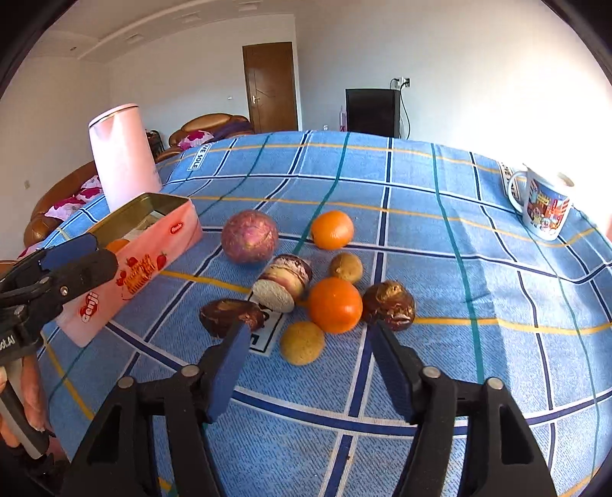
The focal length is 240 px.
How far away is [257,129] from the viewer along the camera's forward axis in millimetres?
3779

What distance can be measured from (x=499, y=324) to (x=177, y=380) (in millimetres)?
201

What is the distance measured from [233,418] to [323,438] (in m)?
0.05

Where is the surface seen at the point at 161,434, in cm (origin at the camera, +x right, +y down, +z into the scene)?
(-8.9, 10.3, 9.2)

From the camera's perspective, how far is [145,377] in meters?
0.12

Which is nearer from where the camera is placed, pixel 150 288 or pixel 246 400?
pixel 246 400

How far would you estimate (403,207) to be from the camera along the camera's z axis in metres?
0.28

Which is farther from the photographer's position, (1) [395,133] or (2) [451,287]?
(1) [395,133]

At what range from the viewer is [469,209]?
10.76 inches

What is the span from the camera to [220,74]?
2.84 meters

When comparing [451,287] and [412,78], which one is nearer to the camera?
[451,287]

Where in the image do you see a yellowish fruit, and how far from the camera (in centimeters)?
[302, 342], 12.7 centimeters

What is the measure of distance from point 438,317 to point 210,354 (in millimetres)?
148

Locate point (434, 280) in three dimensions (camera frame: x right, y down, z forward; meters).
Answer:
(0.104, 0.014, 0.175)

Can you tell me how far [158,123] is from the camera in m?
2.96

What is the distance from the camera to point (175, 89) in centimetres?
269.7

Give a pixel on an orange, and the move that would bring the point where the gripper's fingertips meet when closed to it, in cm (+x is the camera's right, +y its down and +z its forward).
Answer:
(334,305), offset (1.4, -1.2, 0.6)

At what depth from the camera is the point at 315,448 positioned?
9.4 centimetres

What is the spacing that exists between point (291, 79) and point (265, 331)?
15.341ft
